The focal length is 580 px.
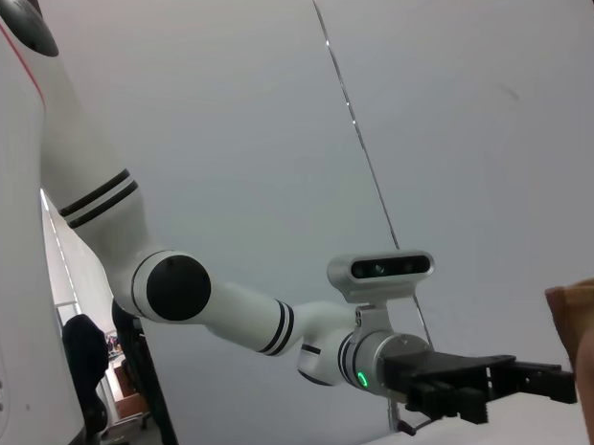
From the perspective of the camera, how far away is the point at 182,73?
0.893 metres

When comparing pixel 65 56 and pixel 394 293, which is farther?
pixel 65 56

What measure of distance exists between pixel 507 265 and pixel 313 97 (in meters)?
0.398

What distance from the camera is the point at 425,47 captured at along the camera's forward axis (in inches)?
35.92

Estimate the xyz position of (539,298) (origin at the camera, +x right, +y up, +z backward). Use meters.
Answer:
(0.375, -0.117, -0.900)

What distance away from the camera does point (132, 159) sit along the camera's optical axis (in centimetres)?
88.0

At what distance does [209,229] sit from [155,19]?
0.332m

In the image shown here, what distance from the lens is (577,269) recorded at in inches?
35.56

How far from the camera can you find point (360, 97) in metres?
0.905

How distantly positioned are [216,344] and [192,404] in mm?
94

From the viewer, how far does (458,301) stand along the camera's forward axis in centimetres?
89.6

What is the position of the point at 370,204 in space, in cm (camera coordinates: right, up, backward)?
(11.3, 2.8, -89.4)

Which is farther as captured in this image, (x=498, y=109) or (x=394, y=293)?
(x=498, y=109)

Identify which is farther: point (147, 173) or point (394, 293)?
point (147, 173)

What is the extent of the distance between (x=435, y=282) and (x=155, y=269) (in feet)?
1.641

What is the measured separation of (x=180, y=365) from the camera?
2.861 feet

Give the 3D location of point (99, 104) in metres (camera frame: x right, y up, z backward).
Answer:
(-0.298, 0.178, -0.883)

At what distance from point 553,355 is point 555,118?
368 mm

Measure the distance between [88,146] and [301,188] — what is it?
16.41 inches

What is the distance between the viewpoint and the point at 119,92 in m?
0.886

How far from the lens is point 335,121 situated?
0.900m
